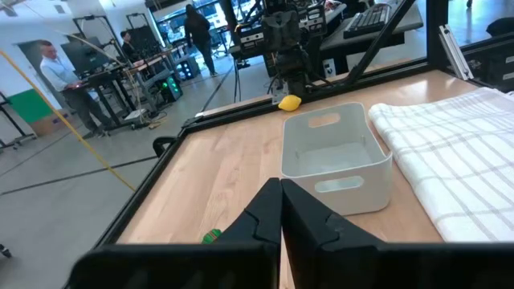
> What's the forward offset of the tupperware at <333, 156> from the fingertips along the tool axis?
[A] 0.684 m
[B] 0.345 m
[B] 0.345 m
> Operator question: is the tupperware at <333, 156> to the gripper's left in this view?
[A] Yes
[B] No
[B] No
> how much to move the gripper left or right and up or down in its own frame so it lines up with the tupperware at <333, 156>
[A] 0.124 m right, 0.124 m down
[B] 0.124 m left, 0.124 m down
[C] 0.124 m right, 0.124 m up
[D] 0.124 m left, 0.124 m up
[A] 0.124 m right, 0.124 m down
